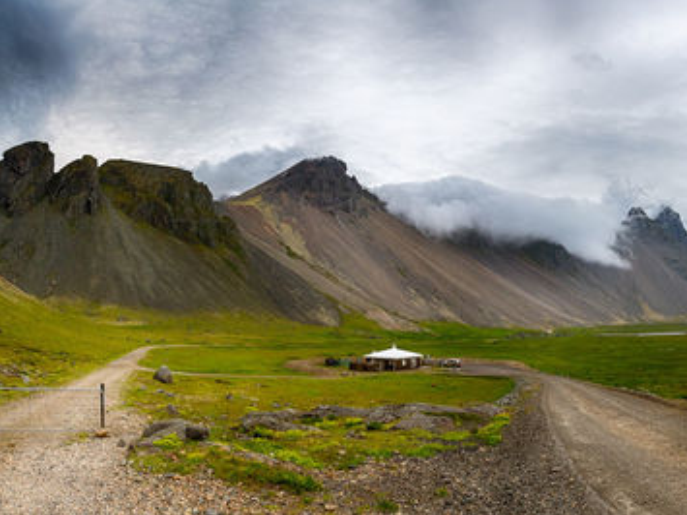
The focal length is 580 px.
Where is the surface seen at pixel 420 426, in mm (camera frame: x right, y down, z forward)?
(4847, 10438, 35254)

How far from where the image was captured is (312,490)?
19.6 metres

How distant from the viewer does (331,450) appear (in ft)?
87.9

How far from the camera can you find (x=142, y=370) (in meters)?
66.3

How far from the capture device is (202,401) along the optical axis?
4563cm

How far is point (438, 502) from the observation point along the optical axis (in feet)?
62.9

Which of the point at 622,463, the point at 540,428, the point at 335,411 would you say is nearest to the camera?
the point at 622,463

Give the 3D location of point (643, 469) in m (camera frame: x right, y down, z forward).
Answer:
(12.29, 8.68, 22.63)

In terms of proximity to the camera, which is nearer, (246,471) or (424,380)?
(246,471)

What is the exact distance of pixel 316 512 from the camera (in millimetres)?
17646

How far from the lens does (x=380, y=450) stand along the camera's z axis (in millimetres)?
27239

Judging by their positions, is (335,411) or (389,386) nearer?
(335,411)

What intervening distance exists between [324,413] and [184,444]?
1828 cm

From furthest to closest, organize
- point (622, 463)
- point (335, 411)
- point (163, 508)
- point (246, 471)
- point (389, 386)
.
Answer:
point (389, 386), point (335, 411), point (622, 463), point (246, 471), point (163, 508)

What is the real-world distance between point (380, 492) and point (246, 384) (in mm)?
43796

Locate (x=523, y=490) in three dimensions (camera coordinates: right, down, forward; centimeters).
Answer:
(655, 845, 2040)

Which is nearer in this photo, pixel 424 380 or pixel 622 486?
pixel 622 486

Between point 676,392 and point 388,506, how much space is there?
51.9 m

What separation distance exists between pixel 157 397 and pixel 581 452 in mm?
30645

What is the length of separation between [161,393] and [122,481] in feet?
93.5

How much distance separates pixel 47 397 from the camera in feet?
126

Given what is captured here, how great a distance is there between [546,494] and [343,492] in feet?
23.3

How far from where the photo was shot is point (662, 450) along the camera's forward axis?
26.6 m
